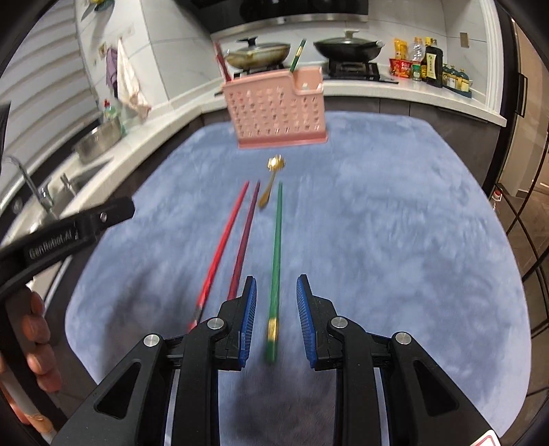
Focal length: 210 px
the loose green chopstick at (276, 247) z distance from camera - 0.23 m
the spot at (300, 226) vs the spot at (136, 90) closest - the spot at (300, 226)
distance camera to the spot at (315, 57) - 0.90 m
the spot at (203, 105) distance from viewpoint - 0.70 m
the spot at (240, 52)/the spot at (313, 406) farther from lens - the spot at (240, 52)
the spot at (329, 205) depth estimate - 0.27 m
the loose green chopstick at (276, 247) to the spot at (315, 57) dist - 1.24 m
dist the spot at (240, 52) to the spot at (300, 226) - 0.89 m
